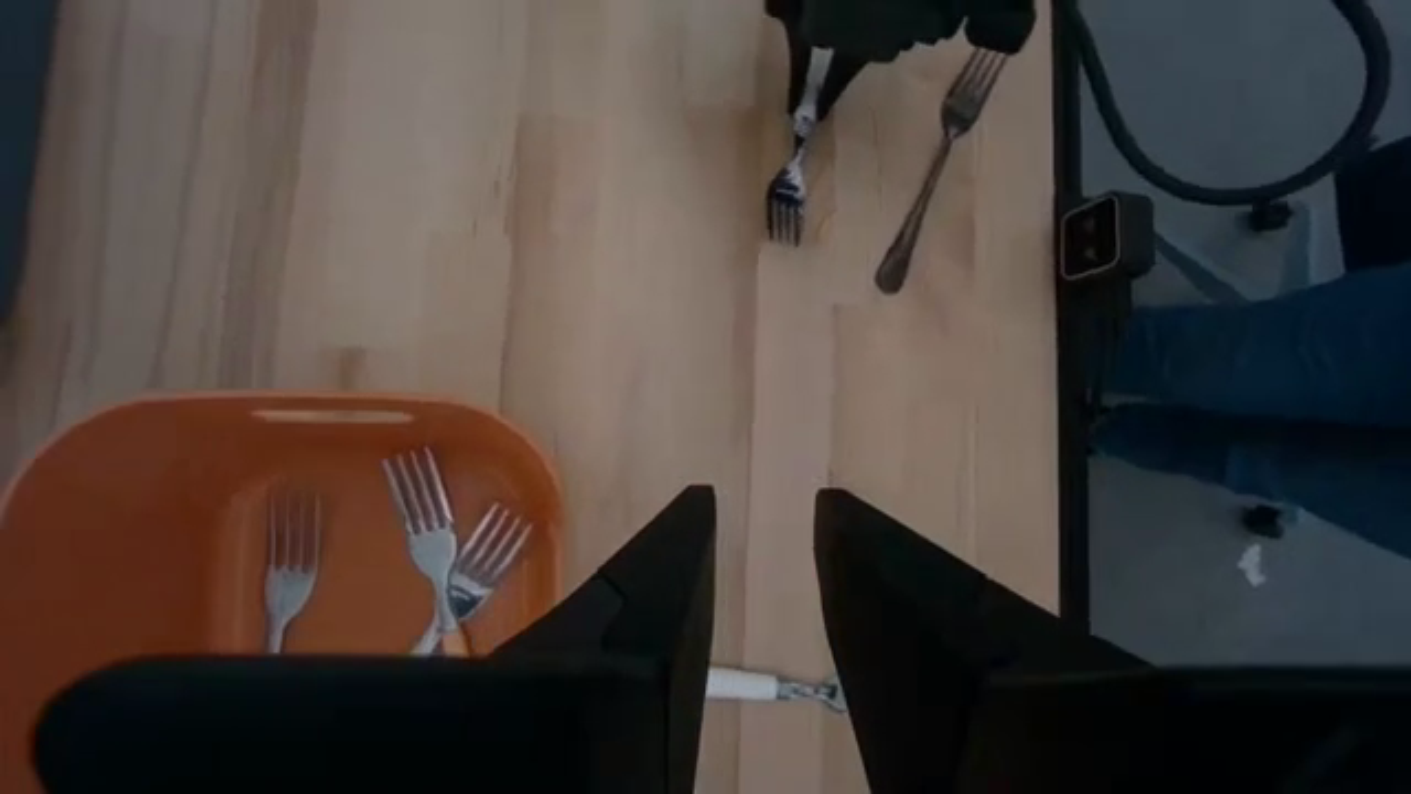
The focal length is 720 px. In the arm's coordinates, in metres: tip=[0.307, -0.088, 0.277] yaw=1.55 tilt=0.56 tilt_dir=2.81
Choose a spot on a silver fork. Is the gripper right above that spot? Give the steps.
Silver fork: at (492, 548)
Spot straight below the gripper: (632, 536)
Gap right in the picture ≈ -0.073 m
Gap up in the picture ≈ -0.007 m
Picture right, in the arm's axes = (cos(yaw), sin(yaw)) = (cos(1.55), sin(1.55)) = (0.021, 1.000)
Picture up, in the arm's axes = (-sin(yaw), cos(yaw)) = (-1.000, 0.021)
Move = gap right × picture right + gap up × picture up = -0.073 × (0.021, 1.000) + (-0.007) × (-1.000, 0.021) = (0.005, -0.073) m
New position = tip + move = (0.307, -0.088) + (0.005, -0.073) = (0.312, -0.161) m
Distance to move = √(0.005² + (-0.073)²) = 0.073 m
Lined up (within 0.02 m)? 0.073 ≥ 0.02, so no
